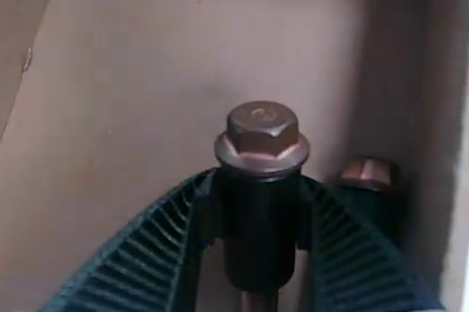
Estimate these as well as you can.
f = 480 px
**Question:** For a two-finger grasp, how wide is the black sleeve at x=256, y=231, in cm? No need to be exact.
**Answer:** roughly 2 cm

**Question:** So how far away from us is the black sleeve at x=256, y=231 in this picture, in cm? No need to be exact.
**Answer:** The depth is 12 cm.

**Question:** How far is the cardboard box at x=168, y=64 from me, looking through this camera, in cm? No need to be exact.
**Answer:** Depth: 17 cm.

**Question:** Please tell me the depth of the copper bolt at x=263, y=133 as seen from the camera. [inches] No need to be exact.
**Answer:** Somewhere near 4 in.

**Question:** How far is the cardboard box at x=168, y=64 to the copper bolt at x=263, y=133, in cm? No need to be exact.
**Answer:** About 7 cm.

